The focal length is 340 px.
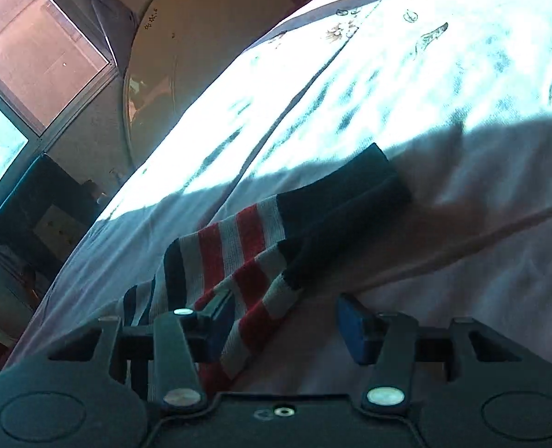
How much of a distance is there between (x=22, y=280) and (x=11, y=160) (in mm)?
580

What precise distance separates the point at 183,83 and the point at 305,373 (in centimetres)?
174.3

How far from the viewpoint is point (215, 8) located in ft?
5.179

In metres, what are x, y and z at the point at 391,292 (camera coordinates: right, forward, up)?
(0.052, 0.148, -0.031)

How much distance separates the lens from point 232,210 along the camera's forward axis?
271 millimetres

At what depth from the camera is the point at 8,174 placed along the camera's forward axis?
1297mm

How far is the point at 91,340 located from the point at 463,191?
17.2 centimetres

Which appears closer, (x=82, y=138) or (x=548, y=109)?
(x=548, y=109)

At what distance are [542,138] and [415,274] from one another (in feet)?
0.350

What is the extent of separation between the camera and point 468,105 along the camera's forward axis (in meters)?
0.191

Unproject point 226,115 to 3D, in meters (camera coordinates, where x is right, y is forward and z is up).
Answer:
(-0.064, 0.426, 0.139)

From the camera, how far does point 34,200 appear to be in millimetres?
1278

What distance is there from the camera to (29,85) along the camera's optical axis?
4.090 ft

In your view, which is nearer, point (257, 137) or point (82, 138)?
point (257, 137)

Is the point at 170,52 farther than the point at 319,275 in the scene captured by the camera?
Yes

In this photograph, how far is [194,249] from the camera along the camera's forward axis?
0.708ft

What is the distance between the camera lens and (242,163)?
31.8 cm
